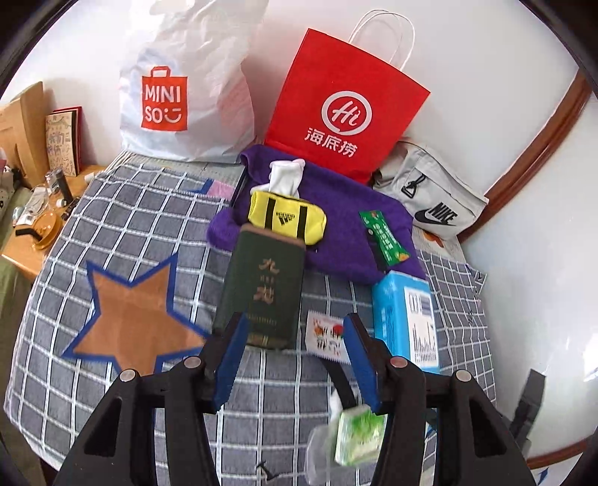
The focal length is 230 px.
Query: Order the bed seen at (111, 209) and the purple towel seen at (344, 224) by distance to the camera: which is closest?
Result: The bed.
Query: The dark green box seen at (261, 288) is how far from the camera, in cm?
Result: 21.6 centimetres.
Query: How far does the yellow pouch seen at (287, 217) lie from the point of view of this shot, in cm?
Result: 31.5 centimetres.
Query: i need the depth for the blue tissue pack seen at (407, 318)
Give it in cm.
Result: 27.0 centimetres.
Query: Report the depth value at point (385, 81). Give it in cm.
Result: 26.0 centimetres.
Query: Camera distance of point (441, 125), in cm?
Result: 40.8 centimetres.
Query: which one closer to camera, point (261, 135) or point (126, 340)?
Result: Point (126, 340).
